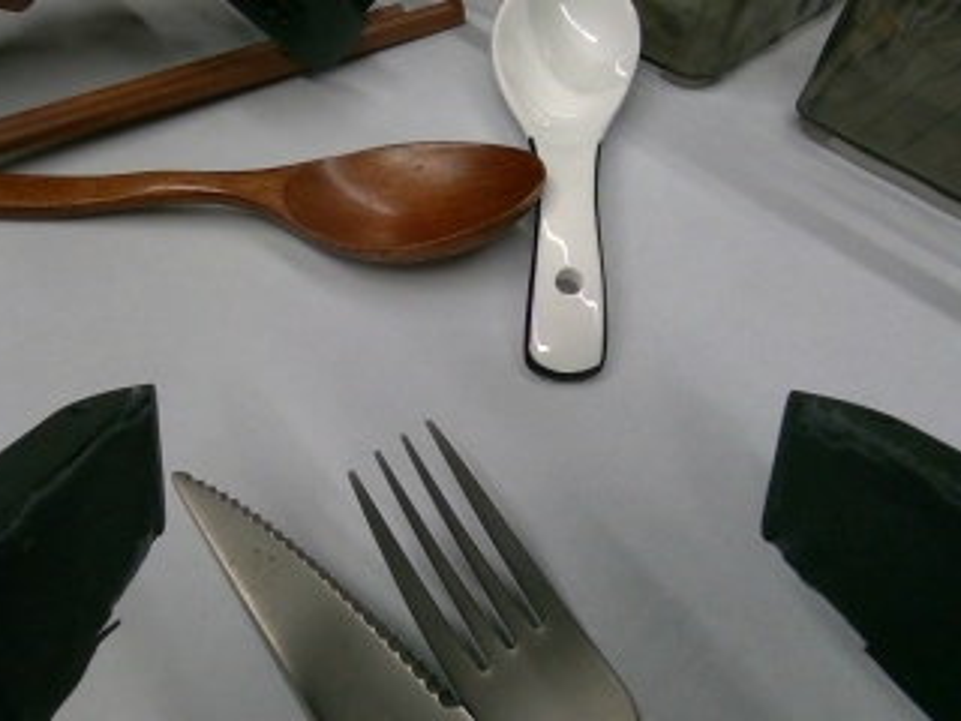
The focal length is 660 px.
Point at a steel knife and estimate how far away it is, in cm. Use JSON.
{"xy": [301, 617], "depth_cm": 11.4}
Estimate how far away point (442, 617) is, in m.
0.113
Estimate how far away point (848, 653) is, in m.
0.106
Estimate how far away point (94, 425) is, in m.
0.070
